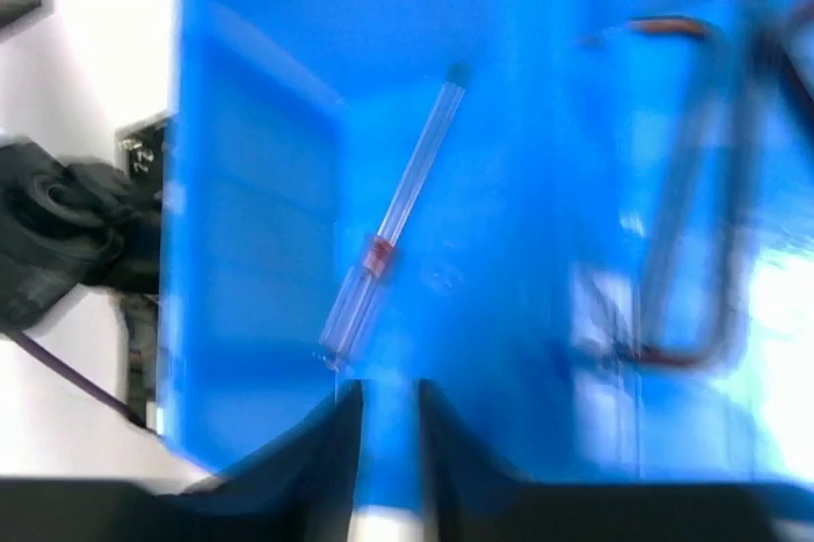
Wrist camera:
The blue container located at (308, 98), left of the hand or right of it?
left
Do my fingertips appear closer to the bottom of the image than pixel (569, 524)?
no
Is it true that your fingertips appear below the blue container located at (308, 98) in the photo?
yes
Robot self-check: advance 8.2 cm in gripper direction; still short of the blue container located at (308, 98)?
yes
